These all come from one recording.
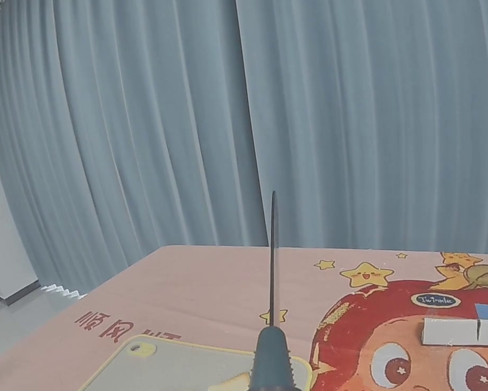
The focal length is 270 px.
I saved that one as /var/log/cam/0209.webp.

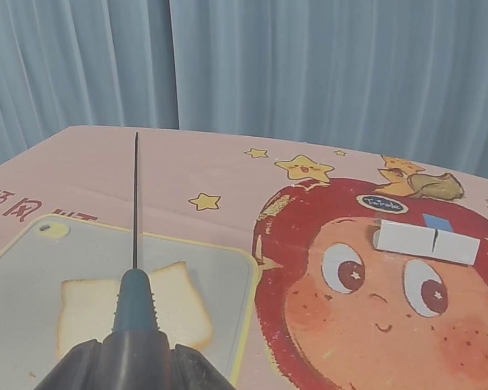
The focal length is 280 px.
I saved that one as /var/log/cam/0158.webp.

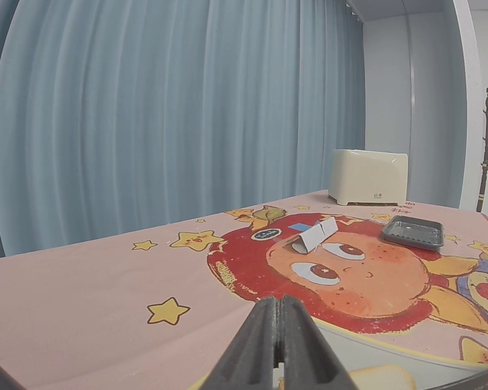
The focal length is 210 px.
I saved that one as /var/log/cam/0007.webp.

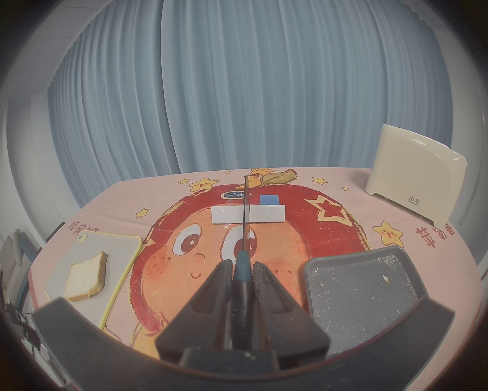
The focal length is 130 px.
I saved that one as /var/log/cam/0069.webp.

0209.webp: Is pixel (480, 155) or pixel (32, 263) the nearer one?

pixel (480, 155)

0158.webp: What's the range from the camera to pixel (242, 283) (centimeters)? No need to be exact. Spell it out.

twenty-three centimetres

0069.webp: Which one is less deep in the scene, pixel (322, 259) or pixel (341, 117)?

pixel (322, 259)

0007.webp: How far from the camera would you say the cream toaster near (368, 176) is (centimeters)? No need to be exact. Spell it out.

fifty-five centimetres

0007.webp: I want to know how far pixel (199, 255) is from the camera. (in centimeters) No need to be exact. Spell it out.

twenty-eight centimetres

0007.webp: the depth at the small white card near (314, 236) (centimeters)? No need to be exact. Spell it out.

thirty centimetres

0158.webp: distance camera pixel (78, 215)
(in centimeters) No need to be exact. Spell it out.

twenty-eight centimetres

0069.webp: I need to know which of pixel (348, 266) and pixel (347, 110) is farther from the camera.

pixel (347, 110)

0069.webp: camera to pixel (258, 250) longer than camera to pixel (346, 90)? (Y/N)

N

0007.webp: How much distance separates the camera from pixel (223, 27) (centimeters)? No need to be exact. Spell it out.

eighty-seven centimetres

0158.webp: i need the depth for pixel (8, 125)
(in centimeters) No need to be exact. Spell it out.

one hundred twenty-five centimetres

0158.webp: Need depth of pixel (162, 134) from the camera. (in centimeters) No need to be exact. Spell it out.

fifty-one centimetres

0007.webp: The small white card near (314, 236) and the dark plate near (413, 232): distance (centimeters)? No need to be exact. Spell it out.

nineteen centimetres

